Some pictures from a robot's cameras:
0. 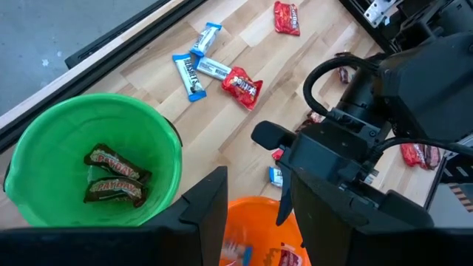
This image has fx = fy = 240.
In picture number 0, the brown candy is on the left.
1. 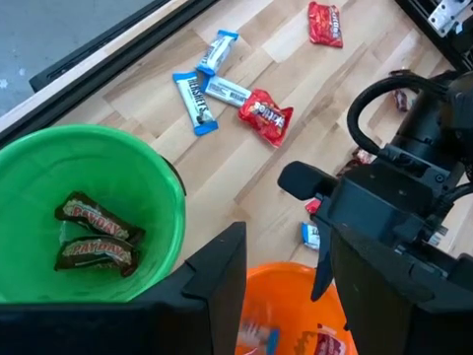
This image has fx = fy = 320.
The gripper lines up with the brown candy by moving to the left.
